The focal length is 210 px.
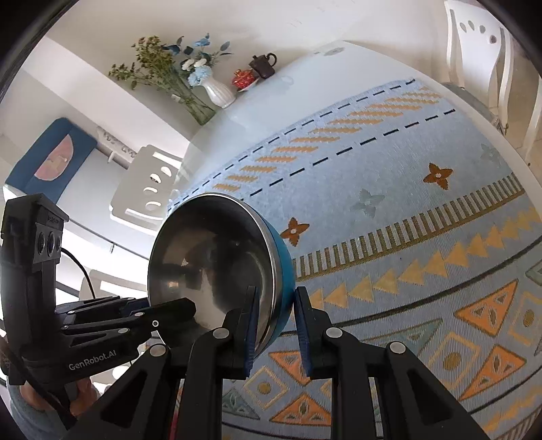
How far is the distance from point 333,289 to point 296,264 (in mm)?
57

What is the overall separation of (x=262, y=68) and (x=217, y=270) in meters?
0.814

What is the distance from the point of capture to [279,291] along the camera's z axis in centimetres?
10.2

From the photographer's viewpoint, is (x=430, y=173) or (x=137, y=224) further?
(x=137, y=224)

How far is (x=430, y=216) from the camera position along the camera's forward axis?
7.04 inches

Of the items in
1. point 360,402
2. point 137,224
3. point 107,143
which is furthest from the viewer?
point 107,143

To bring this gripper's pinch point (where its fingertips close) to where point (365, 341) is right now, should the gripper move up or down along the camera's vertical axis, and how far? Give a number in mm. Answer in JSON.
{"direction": "down", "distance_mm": 65}

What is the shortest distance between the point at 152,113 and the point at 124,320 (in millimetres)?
834

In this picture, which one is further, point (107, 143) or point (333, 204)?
point (107, 143)

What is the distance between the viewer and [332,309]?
0.204 m

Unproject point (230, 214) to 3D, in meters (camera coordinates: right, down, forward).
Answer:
(-0.033, -0.018, 0.158)

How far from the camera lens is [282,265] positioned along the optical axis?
0.107 metres

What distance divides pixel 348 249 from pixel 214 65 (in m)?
0.847

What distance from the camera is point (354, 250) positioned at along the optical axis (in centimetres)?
21.7

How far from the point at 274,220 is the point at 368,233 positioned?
13.5 cm

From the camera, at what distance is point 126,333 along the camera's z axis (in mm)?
87

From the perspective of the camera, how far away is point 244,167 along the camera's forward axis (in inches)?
16.20

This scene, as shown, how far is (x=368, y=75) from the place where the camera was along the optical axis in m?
0.332

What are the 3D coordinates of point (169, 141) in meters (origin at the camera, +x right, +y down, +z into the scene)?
(-0.442, -0.410, 0.741)

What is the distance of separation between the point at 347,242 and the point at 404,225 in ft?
0.227

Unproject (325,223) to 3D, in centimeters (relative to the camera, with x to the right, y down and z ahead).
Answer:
(6.5, -1.7, 25.4)

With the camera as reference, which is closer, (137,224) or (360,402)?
(360,402)

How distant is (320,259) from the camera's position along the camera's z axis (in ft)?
0.778

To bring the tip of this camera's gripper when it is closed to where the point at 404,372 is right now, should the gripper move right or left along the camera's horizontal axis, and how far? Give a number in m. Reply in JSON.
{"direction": "right", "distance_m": 0.043}

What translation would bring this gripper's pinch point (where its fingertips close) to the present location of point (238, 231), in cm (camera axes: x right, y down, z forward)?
(-2.9, -4.2, 3.8)

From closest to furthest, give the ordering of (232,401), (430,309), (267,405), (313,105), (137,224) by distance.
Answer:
(430,309), (267,405), (232,401), (313,105), (137,224)

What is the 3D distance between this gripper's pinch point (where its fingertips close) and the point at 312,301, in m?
0.106
